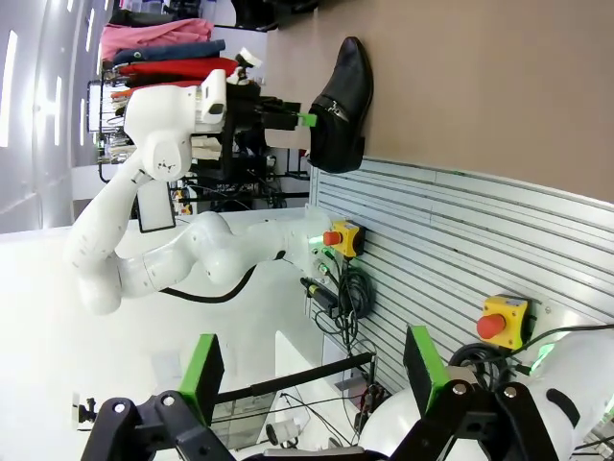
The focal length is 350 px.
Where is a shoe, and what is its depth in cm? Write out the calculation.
Position in the image: (342, 103)
Opposite edges: (315, 100), (369, 109)
Size in the image = √((369 - 315)² + (109 - 100)²) = 55 px
Real size ≈ 10.4 cm
Distance from the camera = focal length × real size / size in the image = 350 × 10.4 / 55 = 66.2 cm
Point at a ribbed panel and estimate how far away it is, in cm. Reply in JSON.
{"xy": [451, 230], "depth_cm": 66.2}
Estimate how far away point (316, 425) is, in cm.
105.7
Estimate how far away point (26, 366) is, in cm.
98.8
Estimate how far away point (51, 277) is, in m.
1.025
